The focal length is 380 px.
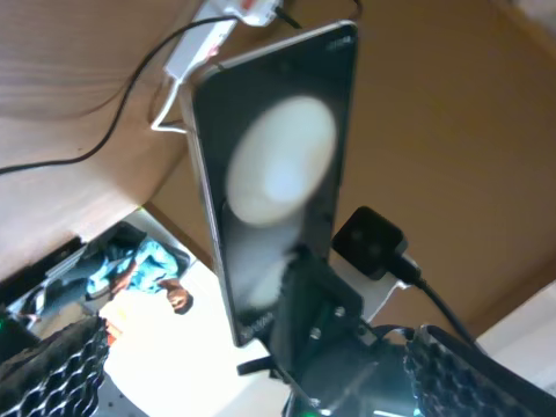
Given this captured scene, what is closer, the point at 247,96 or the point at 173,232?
the point at 247,96

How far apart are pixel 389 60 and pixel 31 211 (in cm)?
67.2

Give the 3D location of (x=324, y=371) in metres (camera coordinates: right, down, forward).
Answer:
(0.029, 0.100, 0.230)

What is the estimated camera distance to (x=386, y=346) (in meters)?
0.243

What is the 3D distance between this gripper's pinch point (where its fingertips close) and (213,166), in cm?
6.3

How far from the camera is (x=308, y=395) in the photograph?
0.225 metres

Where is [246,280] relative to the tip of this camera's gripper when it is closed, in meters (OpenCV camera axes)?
(-0.012, 0.002, 0.094)

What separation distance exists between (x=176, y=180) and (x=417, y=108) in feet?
1.908

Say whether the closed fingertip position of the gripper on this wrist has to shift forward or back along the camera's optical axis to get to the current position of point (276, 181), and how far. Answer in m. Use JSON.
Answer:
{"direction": "forward", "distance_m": 0.063}

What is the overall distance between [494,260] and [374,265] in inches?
27.26

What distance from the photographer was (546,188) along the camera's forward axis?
0.774 metres

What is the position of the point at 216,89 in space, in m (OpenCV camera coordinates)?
(-0.019, -0.036, 0.115)

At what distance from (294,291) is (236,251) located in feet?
0.185

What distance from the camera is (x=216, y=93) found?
0.378ft

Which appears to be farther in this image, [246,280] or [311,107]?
[246,280]

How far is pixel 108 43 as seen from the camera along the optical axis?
0.988ft

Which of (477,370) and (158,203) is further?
(158,203)

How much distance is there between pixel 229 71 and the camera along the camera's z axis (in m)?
0.115

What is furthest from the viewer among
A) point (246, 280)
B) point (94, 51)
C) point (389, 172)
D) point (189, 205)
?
point (189, 205)

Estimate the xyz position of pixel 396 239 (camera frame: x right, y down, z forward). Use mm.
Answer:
(86, 22, 278)

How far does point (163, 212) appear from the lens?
98.5 cm

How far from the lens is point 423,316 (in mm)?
892

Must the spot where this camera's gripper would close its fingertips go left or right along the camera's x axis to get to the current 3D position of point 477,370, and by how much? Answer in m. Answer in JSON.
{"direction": "right", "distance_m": 0.043}

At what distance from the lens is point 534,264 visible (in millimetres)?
822

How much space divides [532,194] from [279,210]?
2.626ft

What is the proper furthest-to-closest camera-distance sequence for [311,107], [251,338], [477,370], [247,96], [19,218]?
[19,218]
[251,338]
[311,107]
[247,96]
[477,370]

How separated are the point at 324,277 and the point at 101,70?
262 mm
